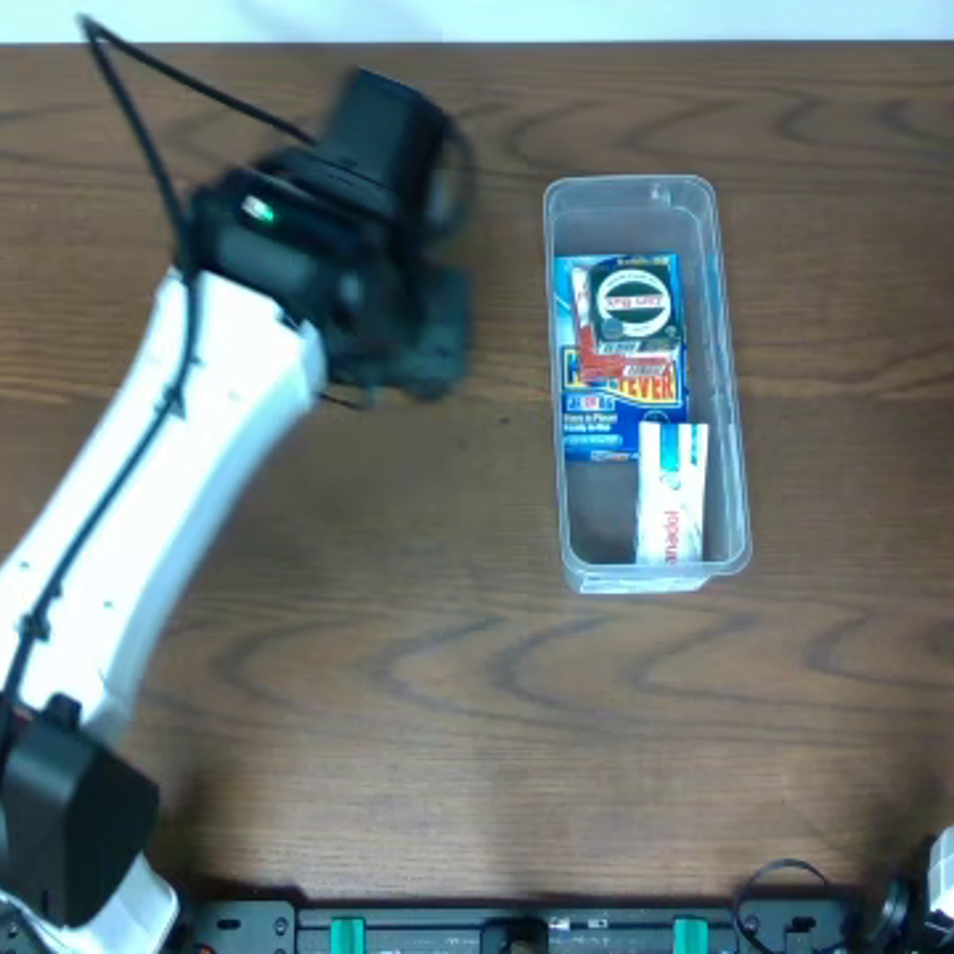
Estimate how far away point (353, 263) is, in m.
0.507
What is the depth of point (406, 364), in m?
0.674
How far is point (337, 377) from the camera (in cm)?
68.7
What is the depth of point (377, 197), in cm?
55.5
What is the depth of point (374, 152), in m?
0.557
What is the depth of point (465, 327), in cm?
66.8
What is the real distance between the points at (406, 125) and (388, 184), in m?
0.028
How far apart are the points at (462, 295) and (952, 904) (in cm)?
43.0
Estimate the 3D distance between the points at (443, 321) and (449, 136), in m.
0.114
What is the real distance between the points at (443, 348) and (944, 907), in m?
0.415
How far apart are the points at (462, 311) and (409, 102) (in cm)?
14.2
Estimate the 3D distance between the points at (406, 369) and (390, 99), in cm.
16.4
